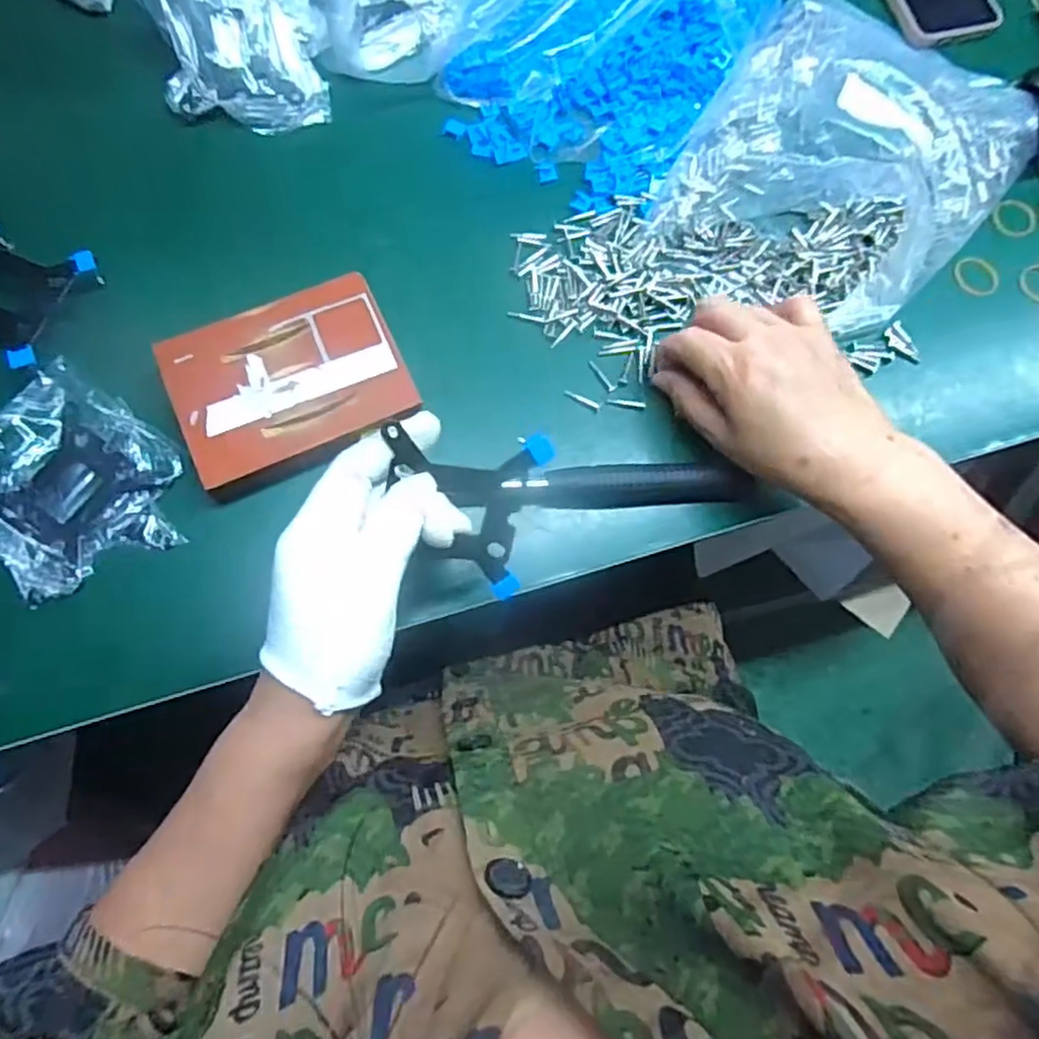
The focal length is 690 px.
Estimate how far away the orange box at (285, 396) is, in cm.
43.3
